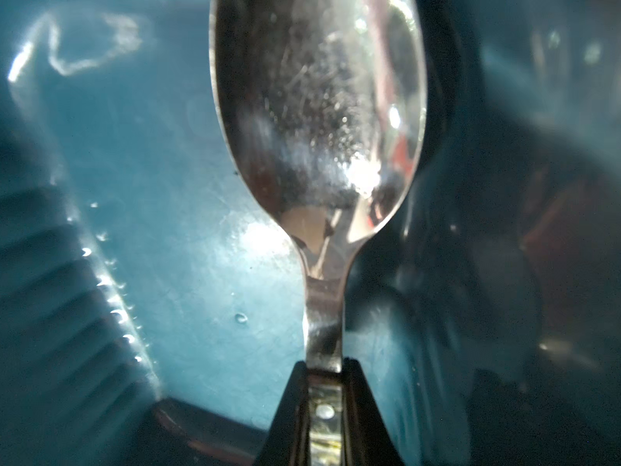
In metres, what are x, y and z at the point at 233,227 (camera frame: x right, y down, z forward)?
(-0.027, -0.002, 0.097)

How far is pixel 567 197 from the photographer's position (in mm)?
66

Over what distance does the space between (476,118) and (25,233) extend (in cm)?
14.7

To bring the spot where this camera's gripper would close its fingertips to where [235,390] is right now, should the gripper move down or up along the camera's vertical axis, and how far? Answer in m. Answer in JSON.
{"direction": "down", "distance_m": 0.030}

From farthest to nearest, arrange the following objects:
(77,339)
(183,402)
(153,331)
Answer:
(183,402) → (153,331) → (77,339)

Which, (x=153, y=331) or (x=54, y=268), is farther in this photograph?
(x=153, y=331)

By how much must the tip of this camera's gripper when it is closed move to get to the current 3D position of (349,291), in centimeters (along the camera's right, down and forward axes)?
(0.8, -2.8, 0.2)

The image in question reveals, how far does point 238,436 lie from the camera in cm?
16.6

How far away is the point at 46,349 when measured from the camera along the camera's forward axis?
108mm

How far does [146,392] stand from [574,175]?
20.6 centimetres

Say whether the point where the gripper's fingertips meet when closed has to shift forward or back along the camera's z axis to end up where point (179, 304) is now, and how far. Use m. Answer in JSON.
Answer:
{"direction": "forward", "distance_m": 0.029}

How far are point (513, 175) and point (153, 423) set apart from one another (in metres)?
0.206

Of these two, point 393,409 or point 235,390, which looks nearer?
point 393,409

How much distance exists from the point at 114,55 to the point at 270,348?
0.370 ft

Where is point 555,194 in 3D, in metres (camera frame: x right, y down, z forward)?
(0.067, -0.010, 0.067)

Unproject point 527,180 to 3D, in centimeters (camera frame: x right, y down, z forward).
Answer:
(5.9, -1.3, 6.7)

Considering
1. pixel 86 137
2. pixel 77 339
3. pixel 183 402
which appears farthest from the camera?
pixel 183 402

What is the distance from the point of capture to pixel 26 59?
8.5 centimetres

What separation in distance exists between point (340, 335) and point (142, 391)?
0.133 metres

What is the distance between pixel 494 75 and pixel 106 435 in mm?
202

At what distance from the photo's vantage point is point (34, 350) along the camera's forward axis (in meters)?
0.105

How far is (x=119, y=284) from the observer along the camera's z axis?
12.7cm

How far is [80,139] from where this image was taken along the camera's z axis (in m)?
0.094

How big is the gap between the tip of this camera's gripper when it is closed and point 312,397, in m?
0.015

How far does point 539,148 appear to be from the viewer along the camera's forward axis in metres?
0.063

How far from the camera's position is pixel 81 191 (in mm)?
105

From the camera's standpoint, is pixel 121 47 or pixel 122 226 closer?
pixel 121 47
